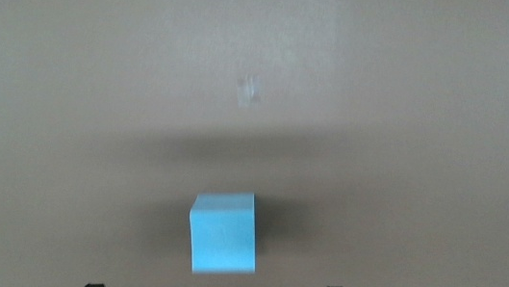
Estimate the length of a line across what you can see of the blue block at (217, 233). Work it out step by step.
Actual size ≈ 6.1 cm
Endpoints: (190, 233), (255, 233)
Apparent size = 255 − 190 = 65 px
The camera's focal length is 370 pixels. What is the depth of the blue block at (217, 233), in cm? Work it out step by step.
Distance = focal length × actual size ÷ apparent size = 370 × 6.1 ÷ 65 = 34.7 cm
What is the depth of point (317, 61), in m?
0.38
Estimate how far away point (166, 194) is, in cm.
40.9
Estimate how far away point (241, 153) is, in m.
0.40
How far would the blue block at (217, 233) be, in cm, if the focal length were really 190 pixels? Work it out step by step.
Distance = focal length × actual size ÷ apparent size = 190 × 6.1 ÷ 65 = 17.8 cm
